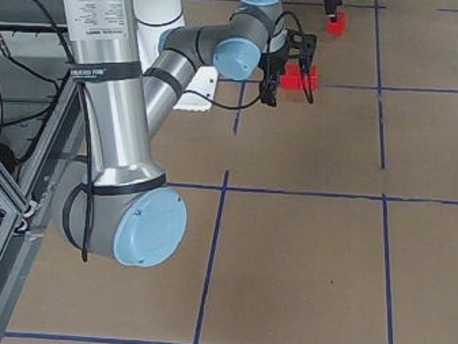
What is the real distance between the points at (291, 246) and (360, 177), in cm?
26.8
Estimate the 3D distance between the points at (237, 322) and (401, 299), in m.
0.36
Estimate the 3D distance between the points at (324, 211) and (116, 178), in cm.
62.7
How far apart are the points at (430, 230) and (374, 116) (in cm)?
38.7
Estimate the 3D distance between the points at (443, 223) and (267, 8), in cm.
63.6
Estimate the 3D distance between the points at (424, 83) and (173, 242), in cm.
102.9
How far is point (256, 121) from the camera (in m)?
1.39
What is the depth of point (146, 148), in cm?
69.6
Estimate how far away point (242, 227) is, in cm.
119.1
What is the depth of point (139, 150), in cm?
68.7
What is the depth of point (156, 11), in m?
1.24
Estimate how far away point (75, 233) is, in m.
0.73
